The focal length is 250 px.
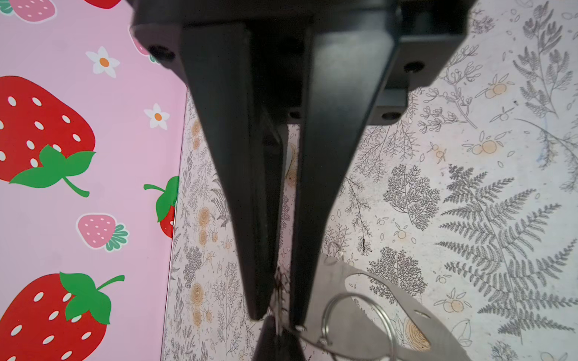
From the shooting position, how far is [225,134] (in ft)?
0.222

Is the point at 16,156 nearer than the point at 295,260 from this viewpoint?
No

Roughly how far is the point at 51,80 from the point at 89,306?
0.423 m

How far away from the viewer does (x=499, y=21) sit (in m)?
0.281

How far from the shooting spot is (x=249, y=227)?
0.237 feet

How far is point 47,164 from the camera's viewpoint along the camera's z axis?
0.454 m

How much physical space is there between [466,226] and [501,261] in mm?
39

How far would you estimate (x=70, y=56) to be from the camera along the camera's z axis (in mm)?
503

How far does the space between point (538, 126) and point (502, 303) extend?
0.160 m

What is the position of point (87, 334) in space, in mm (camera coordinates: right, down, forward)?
(-396, 281, 469)

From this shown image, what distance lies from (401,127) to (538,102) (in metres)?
0.121

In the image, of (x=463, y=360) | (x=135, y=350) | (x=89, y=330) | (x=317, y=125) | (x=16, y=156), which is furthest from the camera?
(x=135, y=350)

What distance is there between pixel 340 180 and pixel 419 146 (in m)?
0.281

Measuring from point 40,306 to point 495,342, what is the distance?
0.665 meters

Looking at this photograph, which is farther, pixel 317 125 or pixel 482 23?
pixel 482 23

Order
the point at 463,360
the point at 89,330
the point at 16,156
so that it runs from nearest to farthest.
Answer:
1. the point at 463,360
2. the point at 16,156
3. the point at 89,330

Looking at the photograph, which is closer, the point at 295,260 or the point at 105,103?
the point at 295,260

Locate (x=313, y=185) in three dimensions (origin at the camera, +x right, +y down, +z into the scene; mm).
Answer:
(6, 1, 66)

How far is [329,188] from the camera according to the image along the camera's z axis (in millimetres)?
66

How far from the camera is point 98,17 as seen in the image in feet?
1.814

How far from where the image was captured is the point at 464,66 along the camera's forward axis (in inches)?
11.51

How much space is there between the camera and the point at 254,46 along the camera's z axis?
0.068m

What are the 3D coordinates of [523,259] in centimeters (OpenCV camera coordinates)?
(21.5, 6.8, 23.6)
